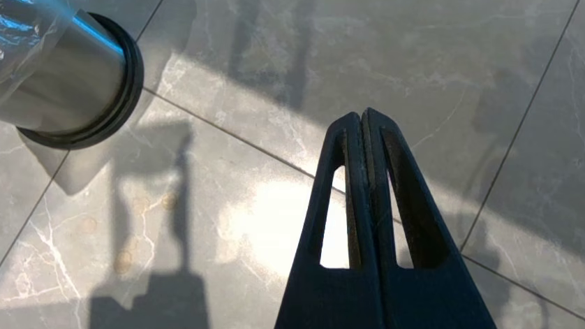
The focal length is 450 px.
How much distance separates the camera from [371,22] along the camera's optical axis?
0.671 meters

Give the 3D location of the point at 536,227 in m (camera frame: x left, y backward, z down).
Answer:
(-0.335, -0.593, 0.087)

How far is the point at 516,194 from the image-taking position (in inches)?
23.73

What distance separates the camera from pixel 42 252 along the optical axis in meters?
0.703

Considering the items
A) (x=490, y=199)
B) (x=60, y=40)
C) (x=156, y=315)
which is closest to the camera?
(x=60, y=40)

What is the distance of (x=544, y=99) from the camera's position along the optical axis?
0.613 metres

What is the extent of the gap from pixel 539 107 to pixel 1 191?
826 mm

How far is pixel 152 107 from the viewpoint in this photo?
2.326ft

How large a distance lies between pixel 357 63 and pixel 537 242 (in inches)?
14.15

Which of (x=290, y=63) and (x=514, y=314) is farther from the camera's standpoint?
(x=290, y=63)

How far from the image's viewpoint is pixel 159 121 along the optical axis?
70.4 cm

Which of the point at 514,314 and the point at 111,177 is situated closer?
the point at 514,314

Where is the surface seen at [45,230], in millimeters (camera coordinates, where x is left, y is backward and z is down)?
(373, -708, 100)

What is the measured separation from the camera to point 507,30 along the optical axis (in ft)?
2.085

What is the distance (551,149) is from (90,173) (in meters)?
0.683

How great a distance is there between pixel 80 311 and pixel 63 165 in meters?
0.220

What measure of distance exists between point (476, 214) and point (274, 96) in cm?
33.9

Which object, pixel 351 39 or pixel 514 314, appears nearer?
pixel 514 314

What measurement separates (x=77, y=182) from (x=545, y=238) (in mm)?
689

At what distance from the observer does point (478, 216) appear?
0.607m

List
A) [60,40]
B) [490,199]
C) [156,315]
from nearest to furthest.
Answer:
[60,40]
[490,199]
[156,315]

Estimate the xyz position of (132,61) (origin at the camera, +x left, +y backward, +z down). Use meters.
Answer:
(0.247, -0.705, -0.159)

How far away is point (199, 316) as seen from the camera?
65.1cm
